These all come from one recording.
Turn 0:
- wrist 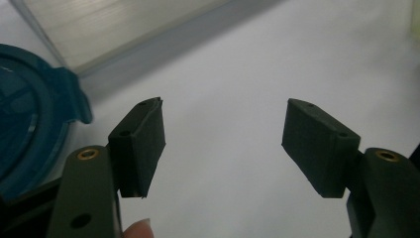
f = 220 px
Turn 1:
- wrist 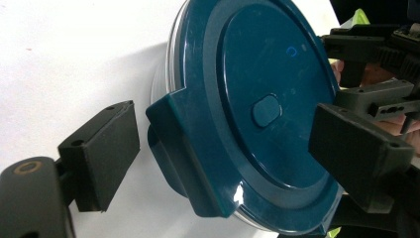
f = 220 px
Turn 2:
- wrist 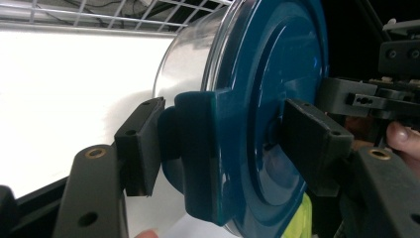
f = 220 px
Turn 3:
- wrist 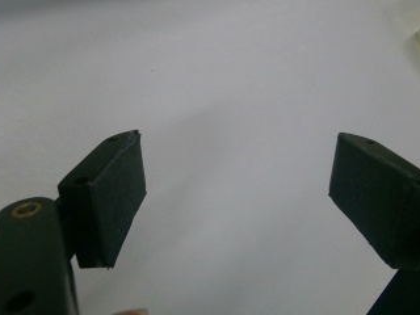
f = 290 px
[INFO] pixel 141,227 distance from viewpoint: 14.6 cm
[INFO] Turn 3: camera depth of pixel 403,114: 25.6 cm
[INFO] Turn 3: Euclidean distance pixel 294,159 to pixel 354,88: 10.4 cm
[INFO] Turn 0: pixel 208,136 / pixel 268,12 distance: 21.9 cm
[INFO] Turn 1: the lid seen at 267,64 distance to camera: 11.4 cm
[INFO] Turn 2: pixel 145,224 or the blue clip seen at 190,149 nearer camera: the blue clip seen at 190,149
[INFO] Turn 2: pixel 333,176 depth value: 8.2 cm
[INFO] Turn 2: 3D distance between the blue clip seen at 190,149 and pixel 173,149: 1.2 cm
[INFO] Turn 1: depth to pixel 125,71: 13.6 cm
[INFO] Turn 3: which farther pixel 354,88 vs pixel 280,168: pixel 354,88
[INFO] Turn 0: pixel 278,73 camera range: 27.2 cm
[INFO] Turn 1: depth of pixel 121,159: 8.3 cm
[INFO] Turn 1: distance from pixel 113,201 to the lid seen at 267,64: 11.1 cm
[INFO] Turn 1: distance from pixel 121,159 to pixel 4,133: 6.0 cm
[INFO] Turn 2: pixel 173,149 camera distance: 9.2 cm
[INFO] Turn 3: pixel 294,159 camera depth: 19.6 cm
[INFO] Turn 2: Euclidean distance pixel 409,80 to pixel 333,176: 18.7 cm
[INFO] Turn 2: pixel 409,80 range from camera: 19.6 cm
